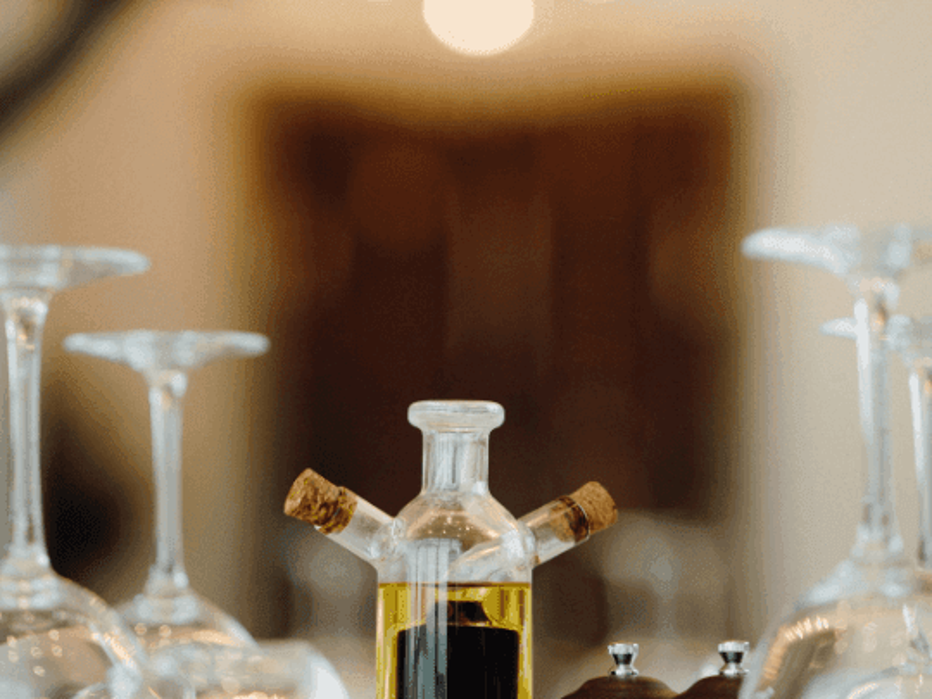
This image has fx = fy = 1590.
1. how long is the thing, the wine glass stem seen at (877,432)
A rough figure will do. Say it as you would aloud.
eighty-eight millimetres
2. What's the grasp width for the cork stopper seen at (320,503)? A rough figure will do. Say it as you would aloud.
sixteen millimetres
3. Measure how far the wine glass stem seen at (877,432) and the cork stopper seen at (320,503) are from each other. A rough figure will do. Say it as you would aloud.
one hundred ninety-seven millimetres
4. How far does the cork stopper seen at (320,503) extend at its longest? A rough figure will do. Say it as you would aloud.
twenty-four millimetres
5. How far into the scene is the cork stopper seen at (320,503), counting from the camera? A rough figure will do. Say it as you would aloud.
five hundred seventy-four millimetres
6. Tell me the distance between the camera and the wine glass stem seen at (877,432). A rough figure will do. Say it as you would aloud.
five hundred twenty-three millimetres
